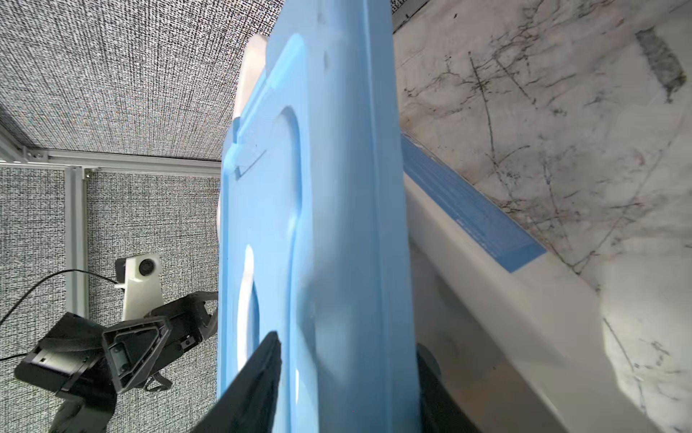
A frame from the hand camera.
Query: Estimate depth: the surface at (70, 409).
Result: 29.8cm
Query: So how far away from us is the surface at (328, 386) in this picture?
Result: 6.5cm
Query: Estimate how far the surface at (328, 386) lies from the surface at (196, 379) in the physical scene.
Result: 85.4cm
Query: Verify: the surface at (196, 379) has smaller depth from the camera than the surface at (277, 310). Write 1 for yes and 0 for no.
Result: 0
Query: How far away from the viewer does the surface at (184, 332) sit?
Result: 33.8cm
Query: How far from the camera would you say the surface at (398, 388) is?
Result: 6.3cm
